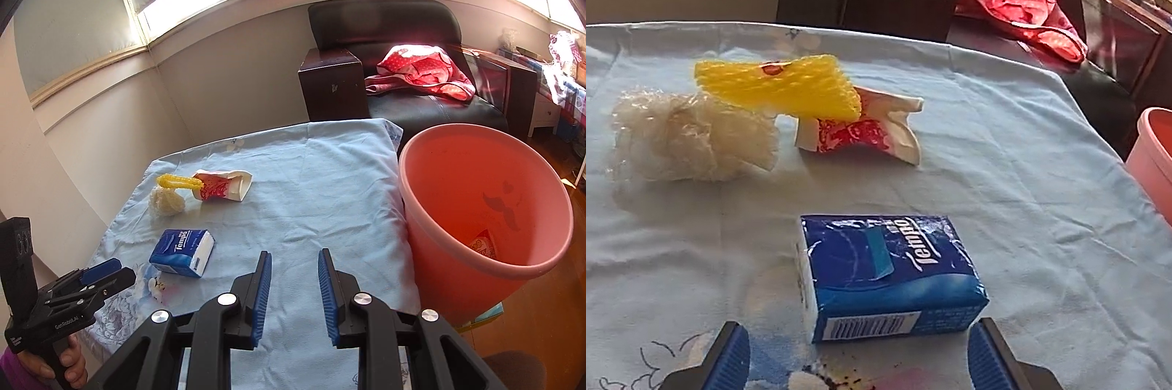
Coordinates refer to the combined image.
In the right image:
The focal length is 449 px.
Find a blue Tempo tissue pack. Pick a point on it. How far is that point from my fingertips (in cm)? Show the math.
Where the fingertips would meet: at (860, 332), depth ≈ 13.1 cm
Blue Tempo tissue pack: at (892, 279), depth ≈ 17.6 cm
Ahead = object depth − fingertip depth = 17.6 − 13.1 = 4.5 cm
Right of the fingertips ≈ 1.2 cm
Down from the fingertips ≈ -1.0 cm
Straight-line distance = √(ahead² + right² + down²) = √(4.5² + 1.2² + (-1.0)²) = 4.8 cm
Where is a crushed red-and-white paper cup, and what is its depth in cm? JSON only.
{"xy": [866, 137], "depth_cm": 26.7}
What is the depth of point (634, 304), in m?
0.17
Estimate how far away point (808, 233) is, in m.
0.19
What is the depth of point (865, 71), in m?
0.36
